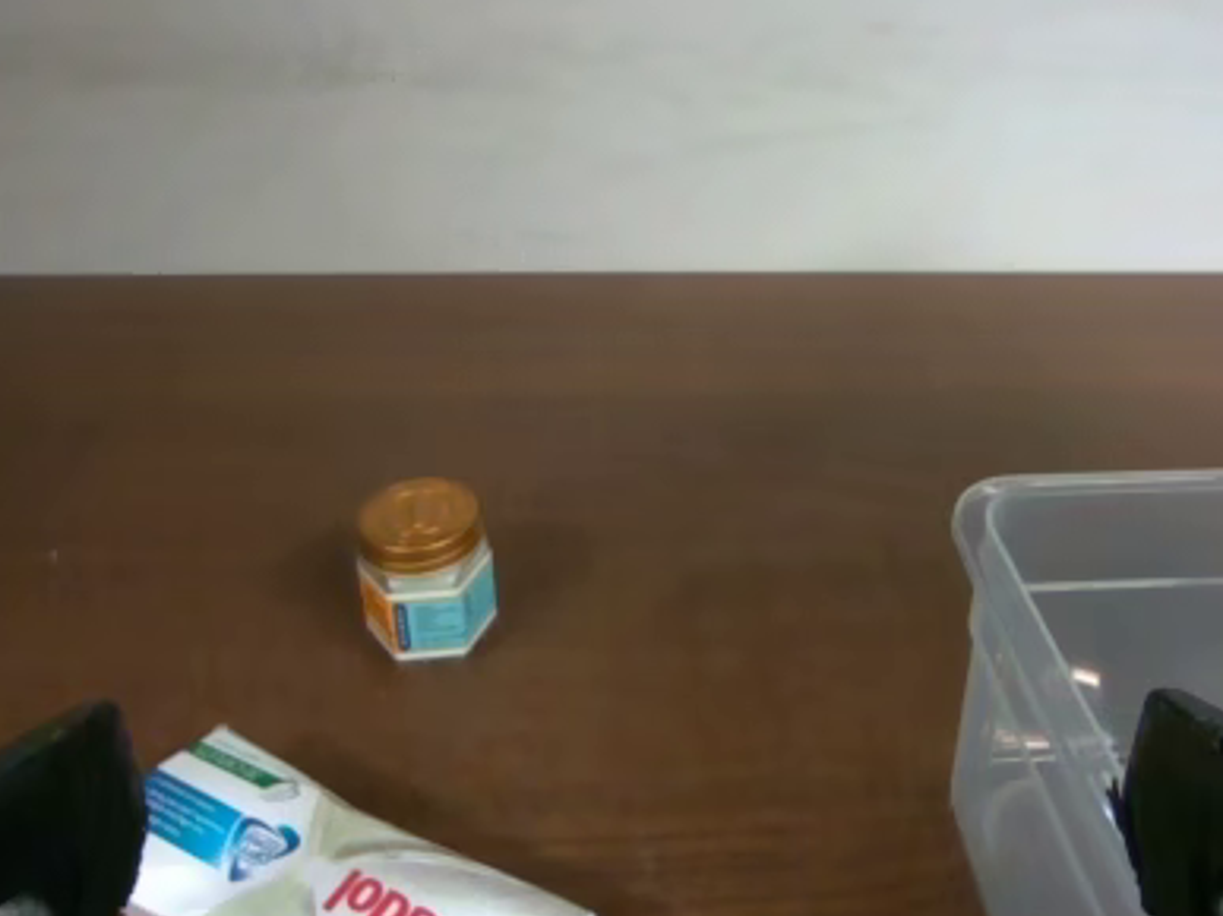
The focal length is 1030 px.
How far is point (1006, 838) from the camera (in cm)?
27.4
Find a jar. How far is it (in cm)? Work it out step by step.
Location: (425, 551)
Edge pixels: (416, 482), (435, 654)
Apparent size = sqrt((435 - 416)^2 + (654 - 482)^2) = 173 px
Actual size: about 5.7 cm
Distance from the camera = focal length * actual size / apparent size = 1030 * 5.7 / 173 = 33.9 cm
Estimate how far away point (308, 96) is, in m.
0.580
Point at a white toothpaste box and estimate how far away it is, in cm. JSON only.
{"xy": [282, 876], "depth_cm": 23.9}
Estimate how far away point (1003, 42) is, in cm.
56.8
